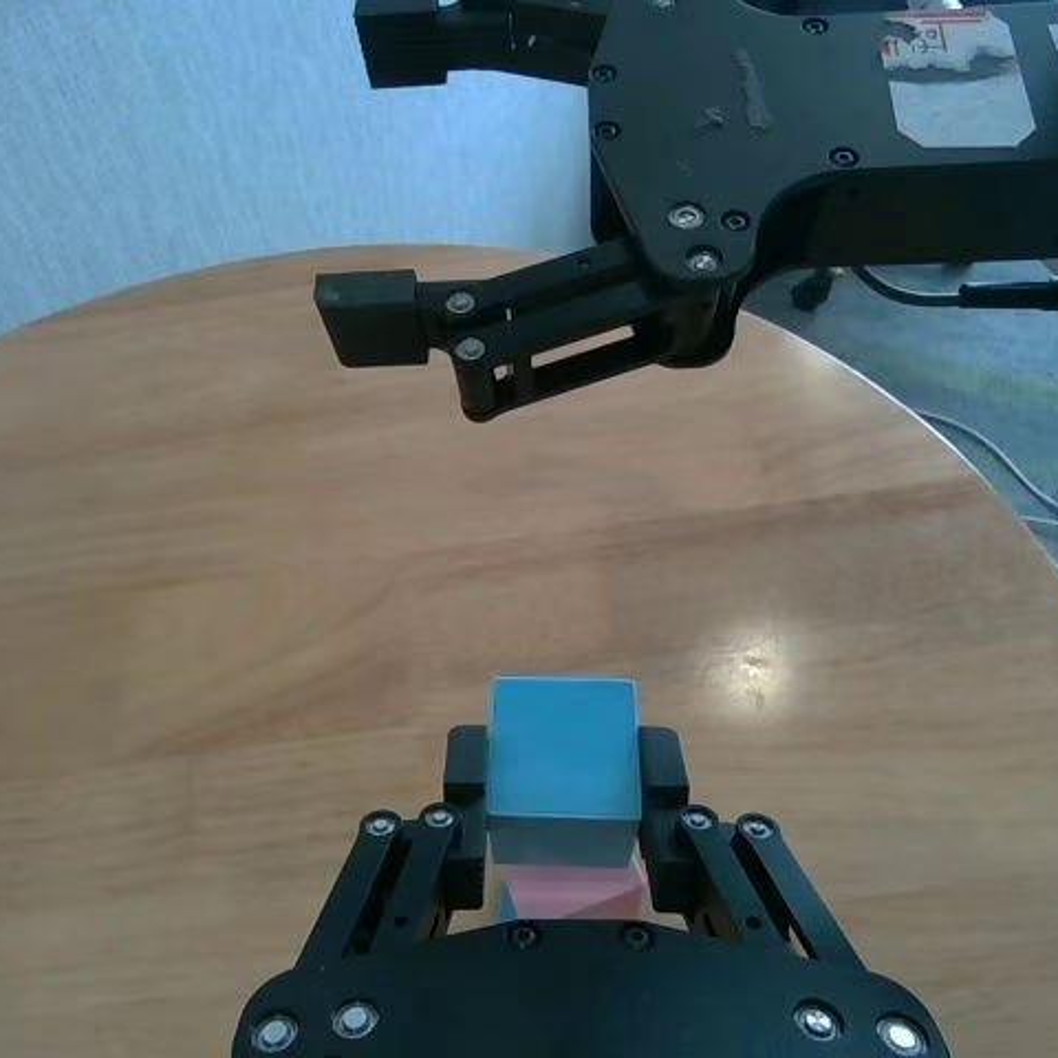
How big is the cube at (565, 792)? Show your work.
Actual span ≈ 3.7 cm
Edges: (565, 677), (565, 865)
Apparent span = 865 - 677 = 188 px
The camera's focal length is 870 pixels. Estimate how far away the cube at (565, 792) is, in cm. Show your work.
Distance from the camera = focal length * actual span / apparent span = 870 * 3.7 / 188 = 17.1 cm
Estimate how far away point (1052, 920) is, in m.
0.239
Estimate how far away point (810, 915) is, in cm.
12.3
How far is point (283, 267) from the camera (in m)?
0.483
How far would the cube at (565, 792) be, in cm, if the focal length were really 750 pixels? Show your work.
Distance from the camera = focal length * actual span / apparent span = 750 * 3.7 / 188 = 14.8 cm
